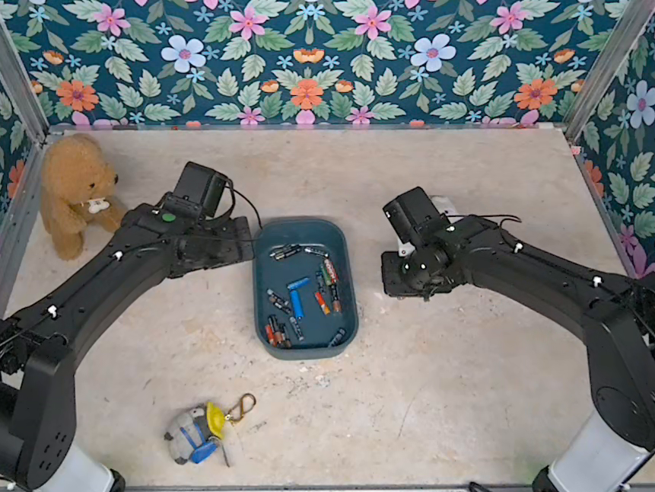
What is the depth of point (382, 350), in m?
0.915
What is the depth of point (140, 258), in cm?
57.6
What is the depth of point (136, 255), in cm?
57.8
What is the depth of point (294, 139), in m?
1.218
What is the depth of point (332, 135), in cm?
122.8
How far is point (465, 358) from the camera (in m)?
0.914
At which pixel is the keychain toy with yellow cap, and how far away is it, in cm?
(195, 436), 78.7 cm
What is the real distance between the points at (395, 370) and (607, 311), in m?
0.465
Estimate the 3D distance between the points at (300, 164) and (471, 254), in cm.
57.2
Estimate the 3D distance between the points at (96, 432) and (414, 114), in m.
0.878
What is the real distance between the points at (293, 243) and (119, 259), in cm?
51.3
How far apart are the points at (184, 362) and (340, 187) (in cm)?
45.7
